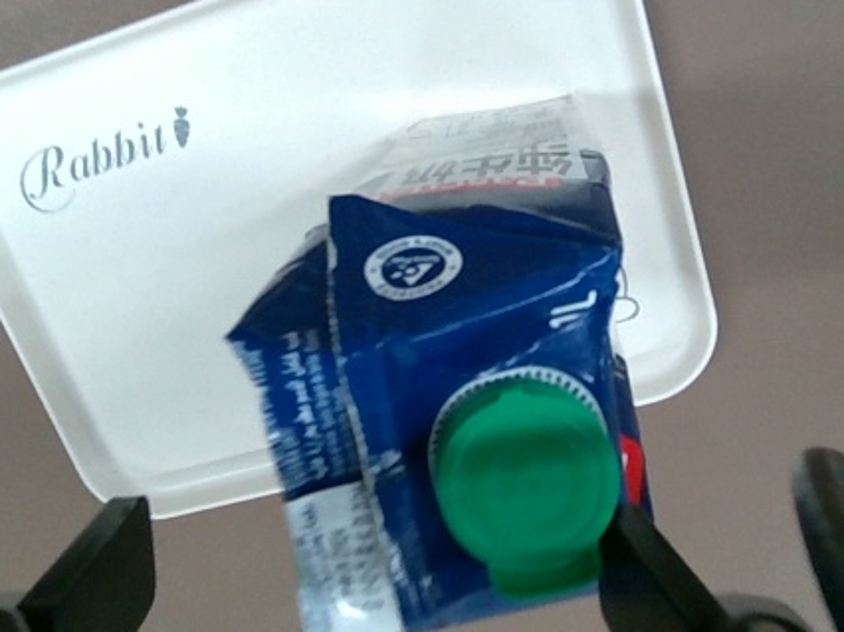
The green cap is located 5.4 centimeters from the end effector's fingertips.
